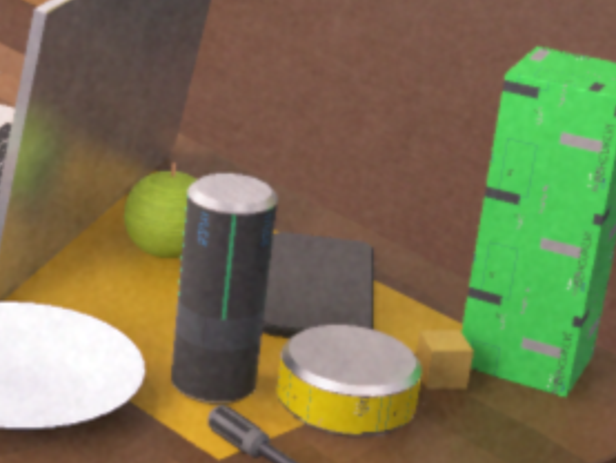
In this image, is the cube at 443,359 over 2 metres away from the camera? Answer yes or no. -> No
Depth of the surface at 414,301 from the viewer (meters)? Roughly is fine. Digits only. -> 1.19
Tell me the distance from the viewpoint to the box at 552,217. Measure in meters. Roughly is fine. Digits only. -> 1.05
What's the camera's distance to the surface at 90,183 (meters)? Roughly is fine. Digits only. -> 1.20
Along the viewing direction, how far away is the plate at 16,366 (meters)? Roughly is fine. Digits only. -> 1.03
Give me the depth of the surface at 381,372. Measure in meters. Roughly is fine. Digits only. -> 1.01
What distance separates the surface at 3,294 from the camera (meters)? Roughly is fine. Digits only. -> 1.11
